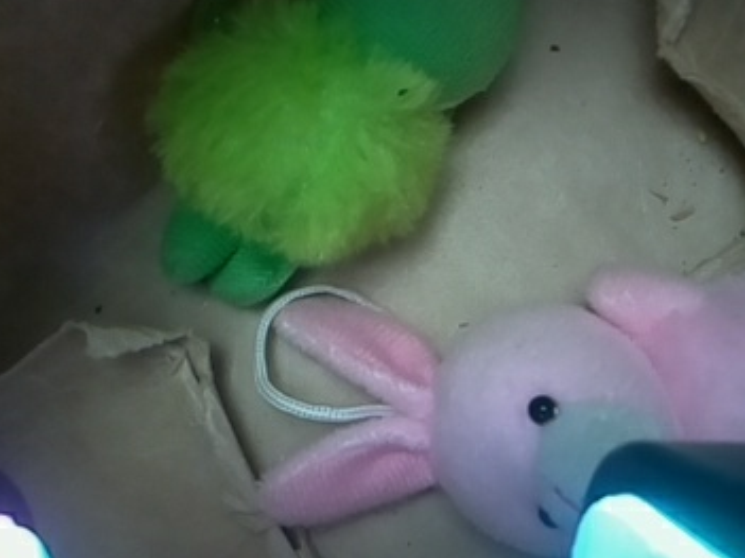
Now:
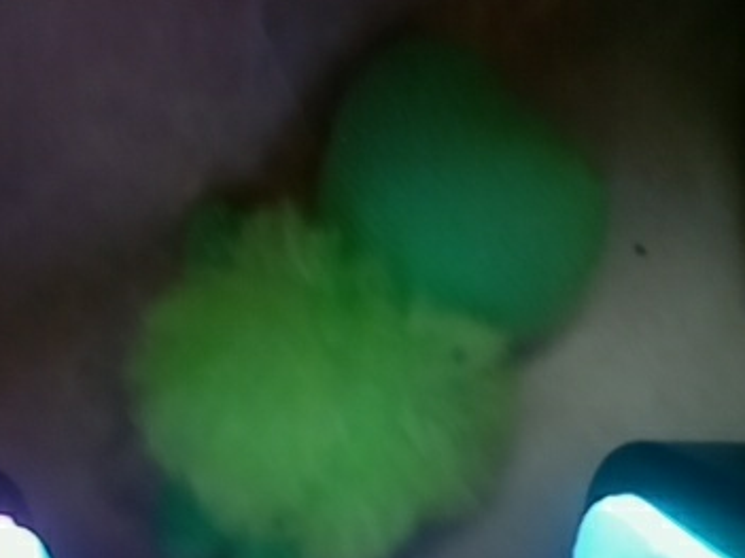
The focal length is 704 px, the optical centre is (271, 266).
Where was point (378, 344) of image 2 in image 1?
[342, 82]
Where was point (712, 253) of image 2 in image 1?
[611, 51]
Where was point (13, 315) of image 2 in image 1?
[60, 75]
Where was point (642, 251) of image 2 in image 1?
[556, 49]
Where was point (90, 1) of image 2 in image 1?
out of view
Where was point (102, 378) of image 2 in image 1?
[125, 143]
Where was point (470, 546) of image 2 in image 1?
[411, 276]
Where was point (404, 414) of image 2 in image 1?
[359, 134]
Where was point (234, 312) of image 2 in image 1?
[235, 59]
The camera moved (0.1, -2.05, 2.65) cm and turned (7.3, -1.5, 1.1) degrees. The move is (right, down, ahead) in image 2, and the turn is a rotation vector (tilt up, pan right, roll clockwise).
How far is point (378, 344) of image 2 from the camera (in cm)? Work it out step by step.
Same point in image 1: (342, 82)
Lens distortion: small
With the camera's turn undone = (342, 82) rotated by (-7.3, 1.5, -1.1) degrees = (356, 173)
Disparity in y = 173 - 344 = -171 px
Pixels from centre = 173 - 266 = -93 px
Depth = (focal length × move down - pixels from centre × move ahead) / disparity = (704 × (-2.05) - (-93) × 2.65) / (-171) = (-1443.2 - (-246.45)) / (-171) = -1196.75 / (-171) = 7.0 cm
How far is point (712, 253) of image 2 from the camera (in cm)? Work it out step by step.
Same point in image 1: (611, 51)
Lens distortion: too large to triangulate
Estimated depth ≈ 9.0 cm
